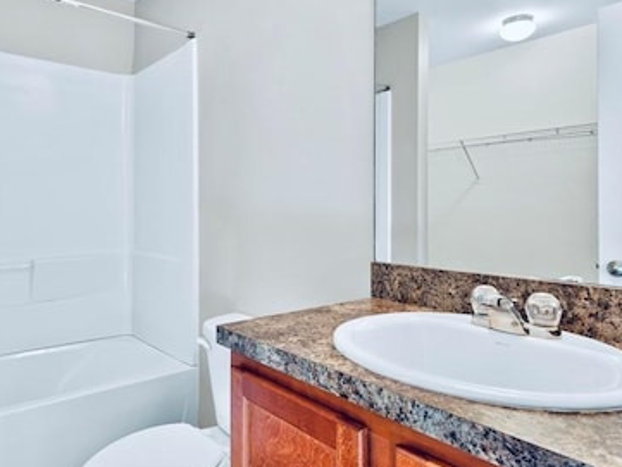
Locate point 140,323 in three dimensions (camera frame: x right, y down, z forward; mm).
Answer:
(-1027, 535, 2579)

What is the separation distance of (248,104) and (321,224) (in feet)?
2.03

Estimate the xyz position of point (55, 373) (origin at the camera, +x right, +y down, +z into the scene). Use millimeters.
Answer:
(-1387, 762, 2265)

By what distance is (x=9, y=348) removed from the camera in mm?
2164

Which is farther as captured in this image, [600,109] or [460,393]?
[600,109]

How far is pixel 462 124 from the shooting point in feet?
4.30

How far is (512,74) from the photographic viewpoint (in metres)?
1.23

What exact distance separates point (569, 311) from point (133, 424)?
164cm

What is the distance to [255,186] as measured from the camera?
180 cm

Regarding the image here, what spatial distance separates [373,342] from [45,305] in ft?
6.86

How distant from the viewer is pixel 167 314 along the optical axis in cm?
234

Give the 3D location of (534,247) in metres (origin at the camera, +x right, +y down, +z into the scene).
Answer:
(0.48, 0.03, 1.16)

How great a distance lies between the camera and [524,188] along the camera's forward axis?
121cm

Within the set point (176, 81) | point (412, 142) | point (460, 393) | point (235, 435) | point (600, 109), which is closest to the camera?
point (460, 393)

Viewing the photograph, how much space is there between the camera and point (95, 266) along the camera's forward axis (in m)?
2.52

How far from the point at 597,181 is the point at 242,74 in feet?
4.14

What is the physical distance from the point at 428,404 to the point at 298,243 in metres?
1.03

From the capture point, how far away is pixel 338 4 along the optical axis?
148 cm

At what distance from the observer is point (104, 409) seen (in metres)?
1.75

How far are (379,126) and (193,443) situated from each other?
1174 mm

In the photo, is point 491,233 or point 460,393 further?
point 491,233

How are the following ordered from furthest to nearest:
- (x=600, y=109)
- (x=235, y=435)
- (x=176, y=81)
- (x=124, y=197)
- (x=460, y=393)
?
(x=124, y=197), (x=176, y=81), (x=600, y=109), (x=235, y=435), (x=460, y=393)

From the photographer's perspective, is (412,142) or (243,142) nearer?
(412,142)
